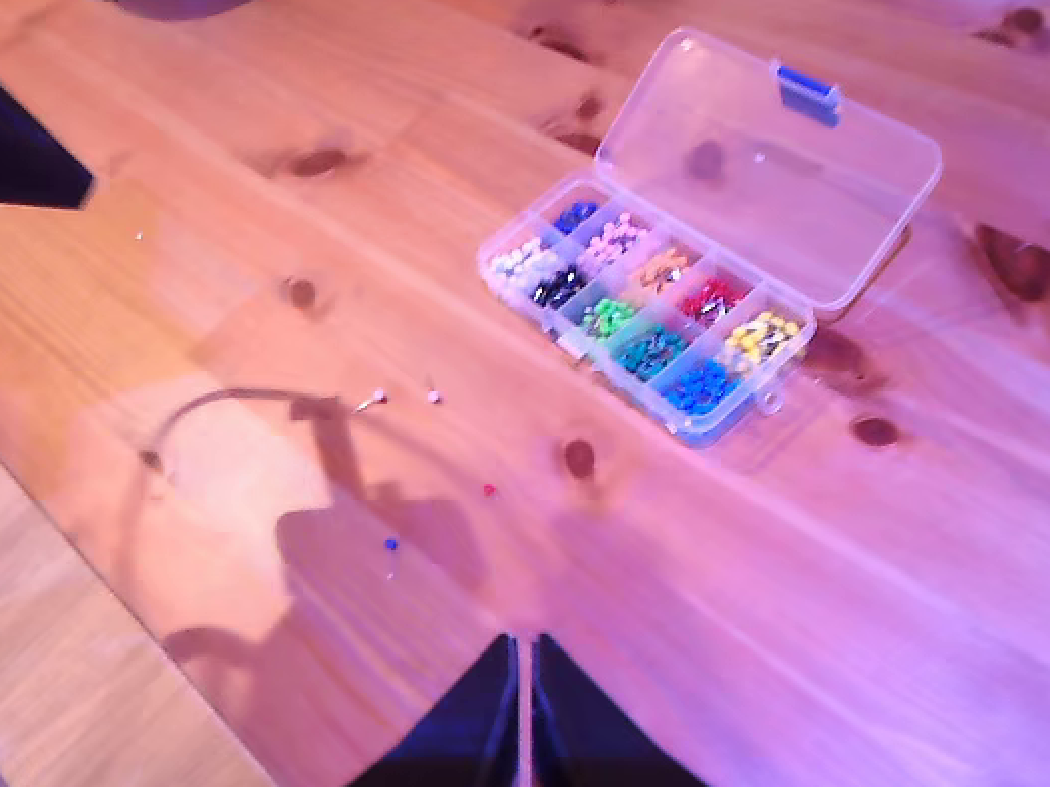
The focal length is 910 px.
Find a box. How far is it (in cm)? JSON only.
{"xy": [739, 167], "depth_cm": 38.5}
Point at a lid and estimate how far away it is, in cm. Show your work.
Location: (792, 175)
Opposite edges: (638, 80), (896, 237)
Size in the image = √((896 - 638)² + (237 - 80)²) = 302 px
Physical size ≈ 12.1 cm
Distance = focal length × physical size / size in the image = 910 × 12.1 / 302 = 36.5 cm
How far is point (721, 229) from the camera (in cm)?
37.0
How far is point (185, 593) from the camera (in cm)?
34.2
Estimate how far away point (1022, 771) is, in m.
0.251
